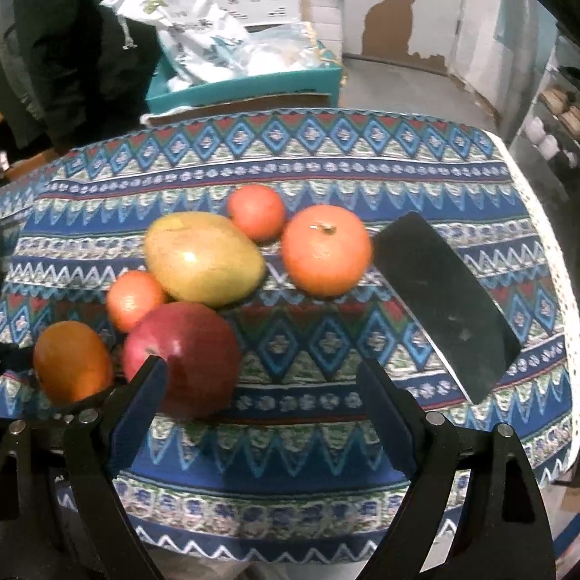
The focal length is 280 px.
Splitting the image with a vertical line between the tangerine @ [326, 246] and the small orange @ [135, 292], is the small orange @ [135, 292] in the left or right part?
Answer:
left
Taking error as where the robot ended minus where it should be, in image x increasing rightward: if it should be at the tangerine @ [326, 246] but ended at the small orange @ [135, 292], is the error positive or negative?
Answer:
negative
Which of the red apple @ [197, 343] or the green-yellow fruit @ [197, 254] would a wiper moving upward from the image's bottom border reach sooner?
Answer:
the red apple
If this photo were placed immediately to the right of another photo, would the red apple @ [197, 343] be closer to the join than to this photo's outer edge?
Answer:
yes
